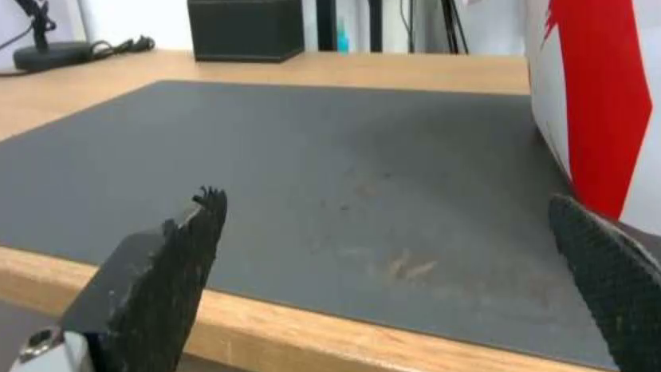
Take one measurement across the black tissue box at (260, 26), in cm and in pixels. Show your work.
Physical span ≈ 22.8 cm
Opposite edges: (191, 30), (302, 25)
Span in pixels = √((302 − 191)² + (30 − 25)²) = 111 px
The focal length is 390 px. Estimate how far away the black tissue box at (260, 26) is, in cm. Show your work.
Depth = focal length × physical span ÷ span in pixels = 390 × 22.8 ÷ 111 = 80.1 cm
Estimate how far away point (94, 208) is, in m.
0.339
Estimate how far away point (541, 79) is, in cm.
28.4
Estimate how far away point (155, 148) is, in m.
0.435
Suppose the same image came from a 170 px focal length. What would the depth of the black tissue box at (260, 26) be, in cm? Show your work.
Depth = focal length × physical span ÷ span in pixels = 170 × 22.8 ÷ 111 = 34.9 cm
